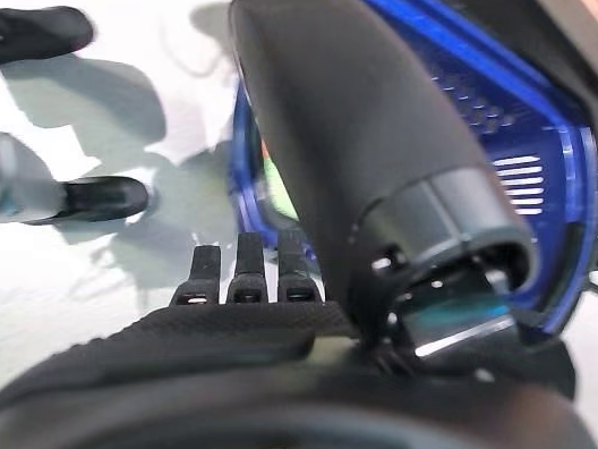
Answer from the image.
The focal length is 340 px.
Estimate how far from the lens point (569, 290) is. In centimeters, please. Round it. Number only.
42
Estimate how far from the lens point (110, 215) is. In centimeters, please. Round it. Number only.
52
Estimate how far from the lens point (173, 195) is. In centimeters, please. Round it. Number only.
58
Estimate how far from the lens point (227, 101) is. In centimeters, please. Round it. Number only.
61
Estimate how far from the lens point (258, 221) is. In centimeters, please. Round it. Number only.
29
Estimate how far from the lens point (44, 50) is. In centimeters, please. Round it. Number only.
48
